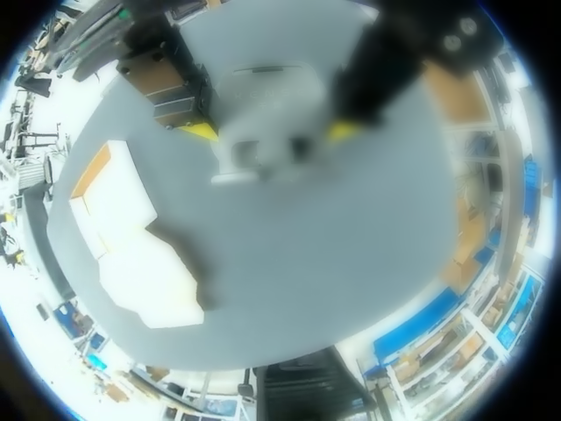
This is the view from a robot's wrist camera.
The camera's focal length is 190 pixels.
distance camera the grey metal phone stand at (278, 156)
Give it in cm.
9.6 cm

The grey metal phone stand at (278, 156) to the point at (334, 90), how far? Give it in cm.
4.8 cm

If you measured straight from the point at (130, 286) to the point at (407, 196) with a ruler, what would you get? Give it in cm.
50.9 cm

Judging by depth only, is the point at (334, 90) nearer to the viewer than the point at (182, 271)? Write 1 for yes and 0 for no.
1

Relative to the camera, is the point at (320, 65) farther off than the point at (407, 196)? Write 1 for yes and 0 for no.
0

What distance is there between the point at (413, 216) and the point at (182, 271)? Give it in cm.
37.4 cm

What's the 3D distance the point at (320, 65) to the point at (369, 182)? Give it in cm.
18.4 cm

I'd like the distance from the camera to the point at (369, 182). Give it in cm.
23.8 cm

